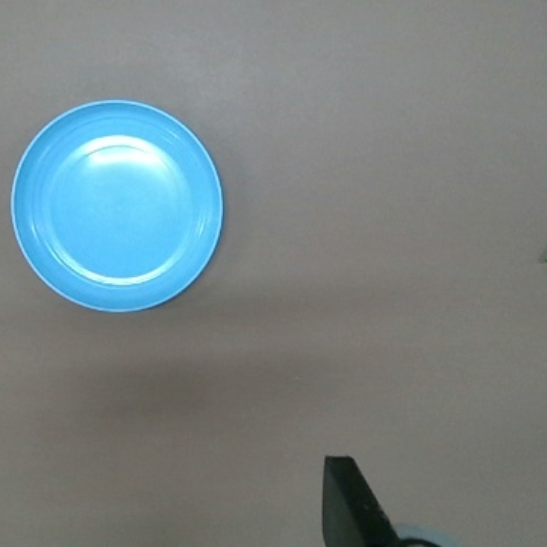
### Please report the left/right offset of the blue plate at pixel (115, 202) from the gripper. Measure in centimeters. A rough figure will do.
Estimate: 6 centimetres to the left.

### Is it an upward or downward move in the gripper's image to point at the blue plate?
Camera frame says up.

### What is the projected distance from the fingertips to the blue plate along the approach direction? Measure in centimeters. A rough figure will do.
Estimated 40 centimetres.

